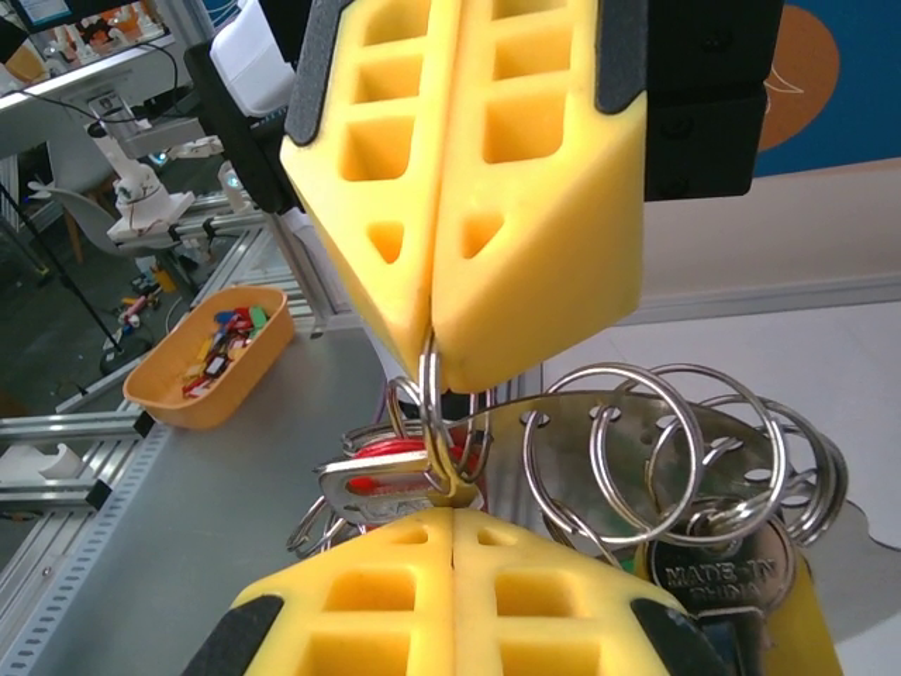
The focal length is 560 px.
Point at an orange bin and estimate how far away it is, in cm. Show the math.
Pixel: (155, 383)
Endpoints: (156, 418), (282, 293)
Apparent span = sqrt((282 - 156)^2 + (418 - 293)^2) = 177 px
Real span ≈ 25.0 cm
Distance = focal length * real span / apparent span = 560 * 25.0 / 177 = 79.1 cm
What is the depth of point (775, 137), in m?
0.630
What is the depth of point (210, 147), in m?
1.071
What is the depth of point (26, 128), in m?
0.724
